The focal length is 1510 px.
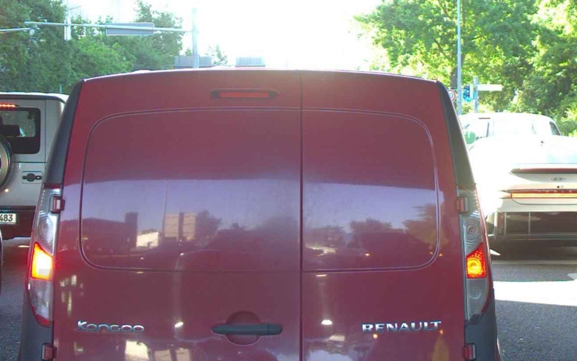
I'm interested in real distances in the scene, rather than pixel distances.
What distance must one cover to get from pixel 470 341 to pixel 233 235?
0.88 metres

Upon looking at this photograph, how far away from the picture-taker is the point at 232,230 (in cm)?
507

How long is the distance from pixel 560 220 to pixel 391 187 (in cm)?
1268

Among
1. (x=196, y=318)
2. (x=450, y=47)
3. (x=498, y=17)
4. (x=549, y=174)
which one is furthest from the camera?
(x=450, y=47)

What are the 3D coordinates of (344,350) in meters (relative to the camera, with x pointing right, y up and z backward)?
(0.19, -0.57, -5.08)

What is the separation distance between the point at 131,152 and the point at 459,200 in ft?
3.70

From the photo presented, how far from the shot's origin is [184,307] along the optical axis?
16.6ft

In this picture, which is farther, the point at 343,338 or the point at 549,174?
the point at 549,174

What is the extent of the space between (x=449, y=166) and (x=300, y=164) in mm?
514

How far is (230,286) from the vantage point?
5103mm

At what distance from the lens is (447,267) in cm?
515

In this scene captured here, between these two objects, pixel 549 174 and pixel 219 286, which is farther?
pixel 549 174

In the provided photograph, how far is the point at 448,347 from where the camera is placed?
5.13 metres

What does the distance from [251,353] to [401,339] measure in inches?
20.2

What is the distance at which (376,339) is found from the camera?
505 centimetres

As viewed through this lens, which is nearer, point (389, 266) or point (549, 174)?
point (389, 266)

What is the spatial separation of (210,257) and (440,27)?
2727 inches

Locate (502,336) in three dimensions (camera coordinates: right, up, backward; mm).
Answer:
(718, -518, -5052)

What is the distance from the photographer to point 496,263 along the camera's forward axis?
520cm

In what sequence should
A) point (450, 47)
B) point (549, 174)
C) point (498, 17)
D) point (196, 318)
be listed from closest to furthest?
point (196, 318) → point (549, 174) → point (498, 17) → point (450, 47)

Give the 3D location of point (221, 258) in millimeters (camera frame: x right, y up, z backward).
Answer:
(-225, -259, -5080)

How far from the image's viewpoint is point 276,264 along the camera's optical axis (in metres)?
5.11

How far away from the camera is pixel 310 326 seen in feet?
16.6
